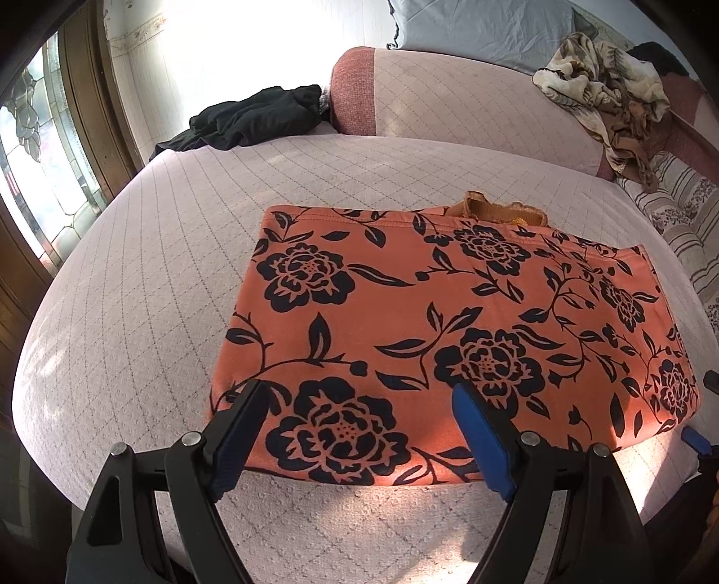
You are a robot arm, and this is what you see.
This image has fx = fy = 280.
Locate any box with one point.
The camera can't see the box from here.
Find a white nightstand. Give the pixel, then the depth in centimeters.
I don't see any white nightstand in this image.
Can you see a black garment?
Yes.
Find a pale quilted cushion and give the pixel.
x=135, y=324
